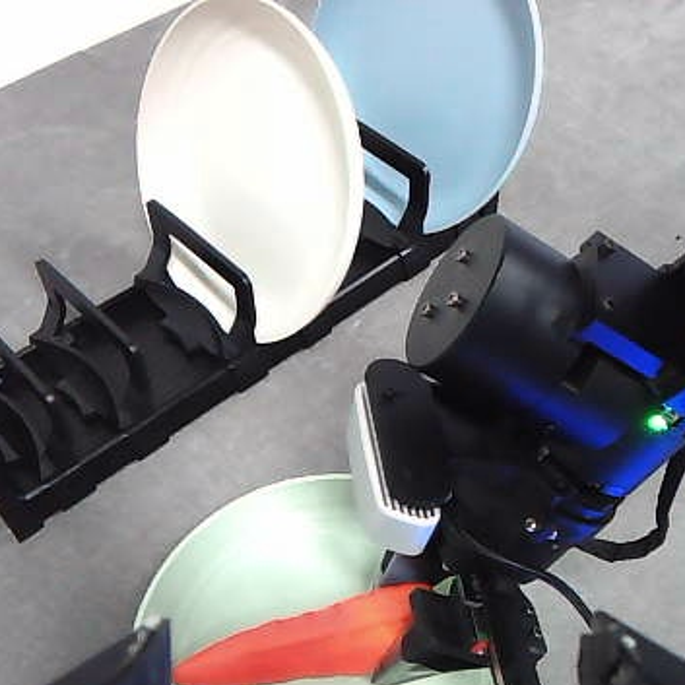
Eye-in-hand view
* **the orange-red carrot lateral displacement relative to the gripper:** Left 0.7 in.
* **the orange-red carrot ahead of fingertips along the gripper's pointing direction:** 9.4 in.
